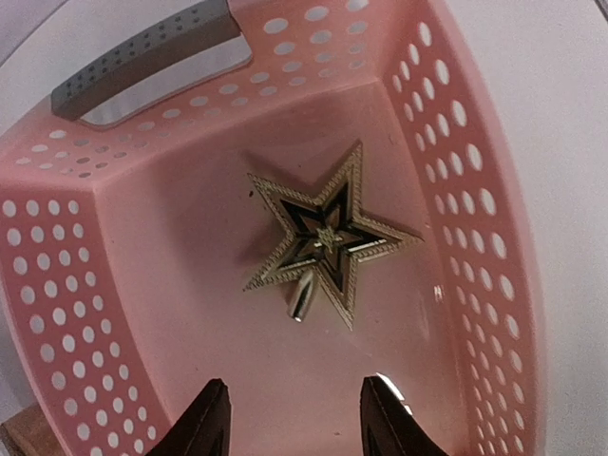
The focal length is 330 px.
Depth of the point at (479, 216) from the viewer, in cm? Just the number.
11
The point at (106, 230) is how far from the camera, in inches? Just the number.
7
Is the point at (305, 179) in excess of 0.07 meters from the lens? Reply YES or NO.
YES
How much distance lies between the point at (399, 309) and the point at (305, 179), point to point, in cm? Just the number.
8
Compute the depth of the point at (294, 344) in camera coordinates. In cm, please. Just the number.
17
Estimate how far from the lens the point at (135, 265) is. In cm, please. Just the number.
18
